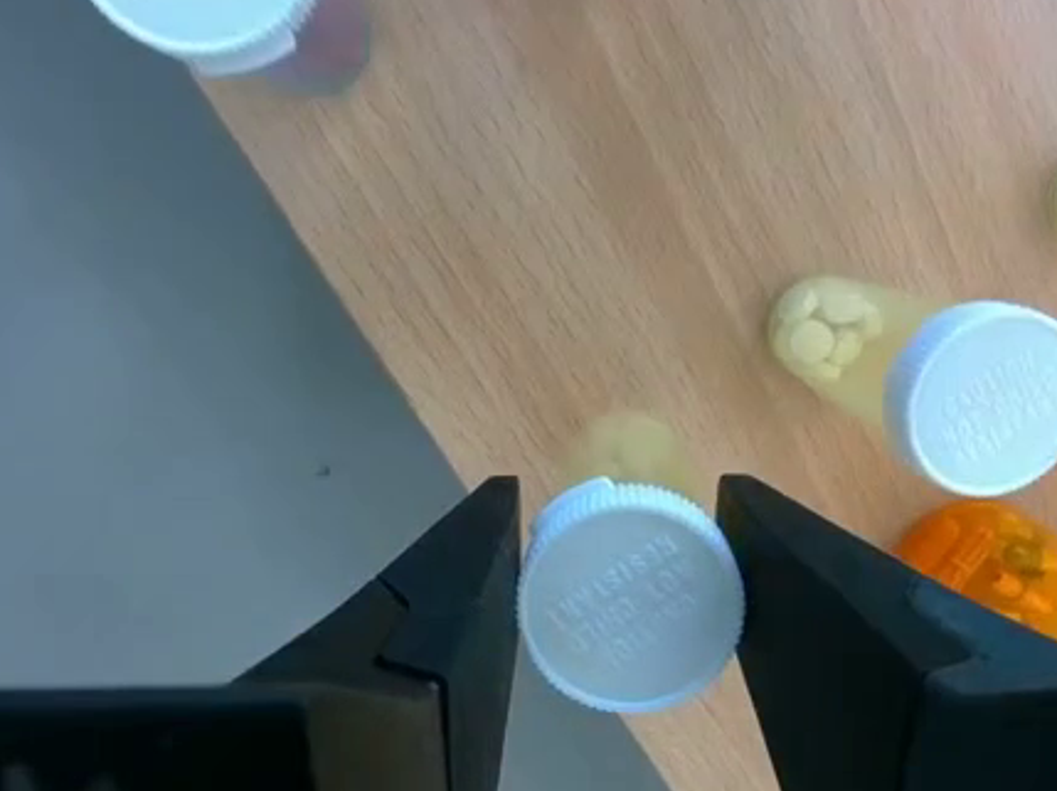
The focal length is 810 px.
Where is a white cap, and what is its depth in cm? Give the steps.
Position in the image: (629, 587)
Endpoints: (613, 711), (649, 485)
Span in pixels = √((649 − 613)² + (711 − 485)²) = 229 px
Real span ≈ 2.8 cm
Distance from the camera = focal length × real span ÷ span in pixels = 810 × 2.8 ÷ 229 = 9.9 cm
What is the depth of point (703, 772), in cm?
19.0
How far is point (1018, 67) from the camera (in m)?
0.157
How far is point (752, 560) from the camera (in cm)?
9.1
